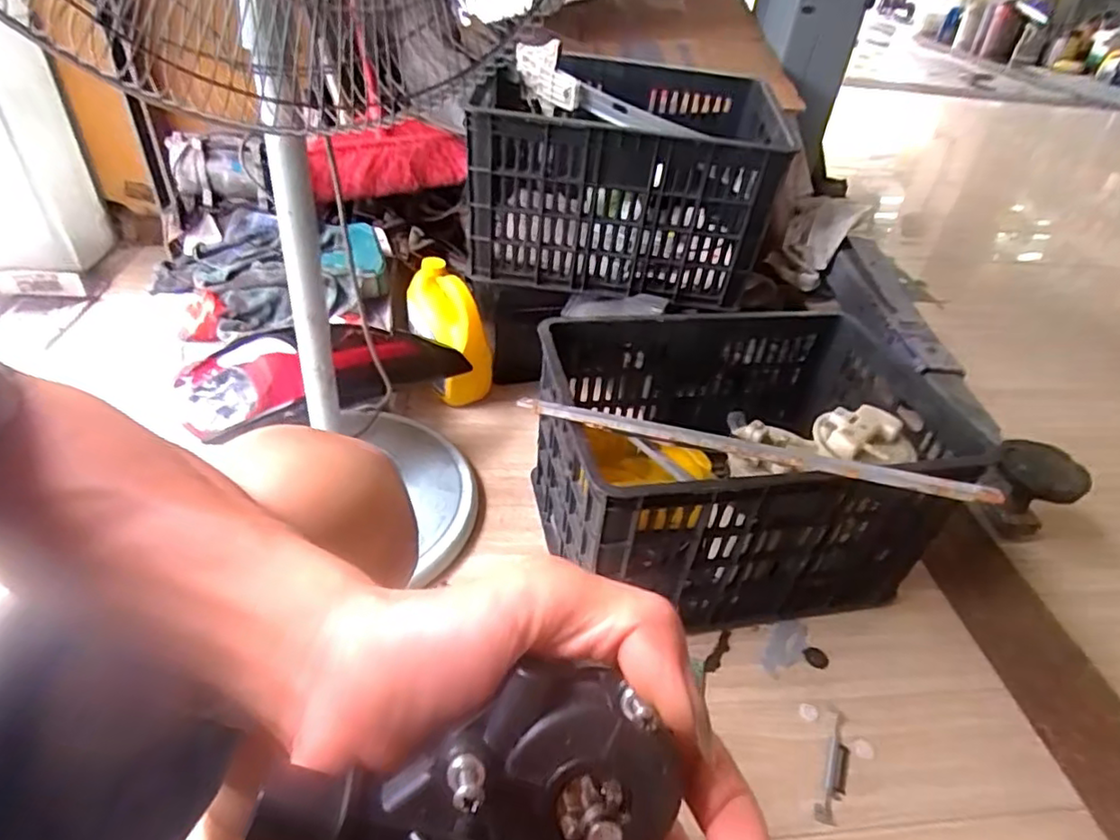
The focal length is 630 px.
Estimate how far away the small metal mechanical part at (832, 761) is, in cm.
69.8
